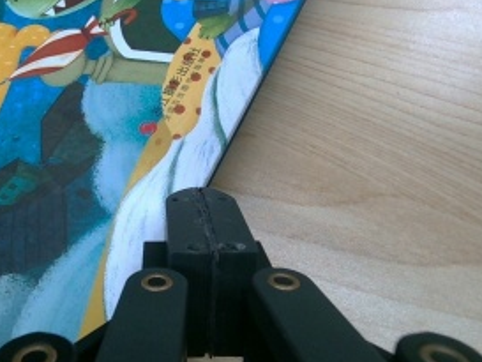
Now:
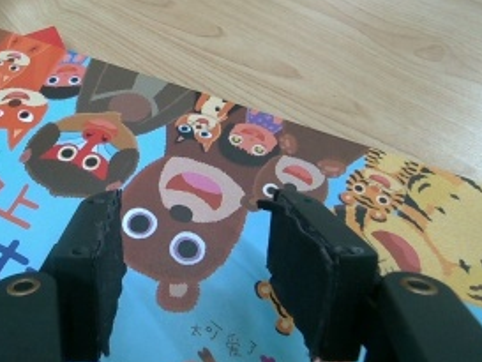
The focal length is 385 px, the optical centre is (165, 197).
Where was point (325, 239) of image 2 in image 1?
on the gripper
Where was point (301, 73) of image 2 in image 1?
out of view
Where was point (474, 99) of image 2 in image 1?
out of view
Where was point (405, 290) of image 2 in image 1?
on the gripper
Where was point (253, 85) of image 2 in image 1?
out of view
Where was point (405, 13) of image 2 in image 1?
out of view
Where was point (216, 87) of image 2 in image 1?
out of view
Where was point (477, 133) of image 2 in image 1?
out of view
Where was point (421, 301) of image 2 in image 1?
on the gripper
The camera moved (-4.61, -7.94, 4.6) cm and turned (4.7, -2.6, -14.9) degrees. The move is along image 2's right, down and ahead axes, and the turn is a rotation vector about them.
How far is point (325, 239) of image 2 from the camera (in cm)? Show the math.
In image 1: it moves with the camera, so can't triangulate
Depth ~ 7.1 cm
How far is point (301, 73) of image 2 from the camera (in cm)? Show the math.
In image 1: out of view, so can't triangulate
Depth ~ 19.1 cm
